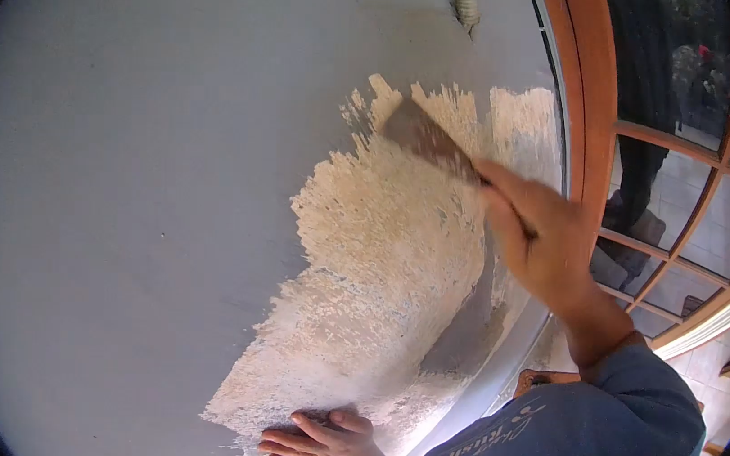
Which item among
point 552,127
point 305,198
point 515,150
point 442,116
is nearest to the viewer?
point 305,198

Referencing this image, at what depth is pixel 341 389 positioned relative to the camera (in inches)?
10.25

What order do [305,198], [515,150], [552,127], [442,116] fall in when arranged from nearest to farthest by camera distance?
[305,198]
[442,116]
[515,150]
[552,127]

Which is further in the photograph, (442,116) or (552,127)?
(552,127)

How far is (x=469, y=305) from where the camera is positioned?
0.384 m

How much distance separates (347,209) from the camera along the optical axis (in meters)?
0.193

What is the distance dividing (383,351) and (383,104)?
24.5 centimetres

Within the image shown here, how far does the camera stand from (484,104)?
0.842 ft

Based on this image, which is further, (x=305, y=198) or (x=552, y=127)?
(x=552, y=127)

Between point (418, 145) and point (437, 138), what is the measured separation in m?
0.024

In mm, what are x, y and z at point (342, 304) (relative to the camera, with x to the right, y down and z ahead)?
(-18, 63, 220)

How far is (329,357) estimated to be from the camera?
232 mm

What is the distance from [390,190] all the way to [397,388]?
289mm

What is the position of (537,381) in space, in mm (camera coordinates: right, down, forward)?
(800, 721, 957)

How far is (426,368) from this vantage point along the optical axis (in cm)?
37.8

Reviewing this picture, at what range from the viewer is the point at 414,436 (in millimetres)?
513

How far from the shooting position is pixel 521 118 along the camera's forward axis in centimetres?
32.1

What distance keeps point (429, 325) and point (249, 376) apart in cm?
22.4

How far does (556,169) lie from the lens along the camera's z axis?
0.495 meters

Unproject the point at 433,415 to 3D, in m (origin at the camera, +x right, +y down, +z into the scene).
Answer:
(0.160, 0.446, 0.529)

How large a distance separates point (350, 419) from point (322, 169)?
286 mm

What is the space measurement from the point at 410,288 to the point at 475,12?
0.274 metres
